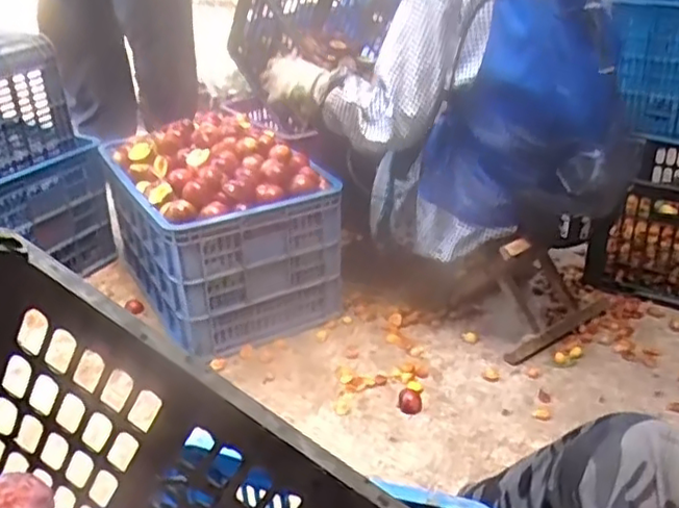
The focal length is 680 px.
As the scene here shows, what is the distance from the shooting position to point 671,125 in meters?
1.722

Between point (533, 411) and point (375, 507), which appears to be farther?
point (533, 411)

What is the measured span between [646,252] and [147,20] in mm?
1376

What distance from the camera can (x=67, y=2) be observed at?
1.781 m

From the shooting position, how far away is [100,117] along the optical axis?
1.998 meters

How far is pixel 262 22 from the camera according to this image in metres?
1.660

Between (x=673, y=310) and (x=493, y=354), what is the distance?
1.467ft

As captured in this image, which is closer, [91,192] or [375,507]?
[375,507]

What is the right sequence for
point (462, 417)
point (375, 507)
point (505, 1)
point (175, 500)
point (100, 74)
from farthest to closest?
point (100, 74) > point (462, 417) > point (505, 1) > point (175, 500) > point (375, 507)

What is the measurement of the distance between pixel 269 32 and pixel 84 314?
134.4 cm

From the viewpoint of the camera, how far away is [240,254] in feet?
4.231

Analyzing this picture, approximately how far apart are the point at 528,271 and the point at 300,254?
562 millimetres

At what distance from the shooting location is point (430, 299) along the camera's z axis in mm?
1593

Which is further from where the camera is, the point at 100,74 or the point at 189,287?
the point at 100,74

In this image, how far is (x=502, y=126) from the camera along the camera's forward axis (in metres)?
1.145

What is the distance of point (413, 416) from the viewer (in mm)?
1220

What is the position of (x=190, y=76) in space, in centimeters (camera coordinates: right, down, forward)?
(-42.3, -50.3, 192.1)

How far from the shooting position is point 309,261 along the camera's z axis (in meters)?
1.372

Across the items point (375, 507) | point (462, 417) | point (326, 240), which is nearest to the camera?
point (375, 507)

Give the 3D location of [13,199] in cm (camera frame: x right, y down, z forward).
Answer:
(-69.8, -11.7, 145.0)

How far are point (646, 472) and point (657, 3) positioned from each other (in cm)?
128.1

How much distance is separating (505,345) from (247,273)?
1.926ft

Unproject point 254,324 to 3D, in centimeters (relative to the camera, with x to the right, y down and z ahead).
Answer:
(-17.2, 14.3, 137.6)
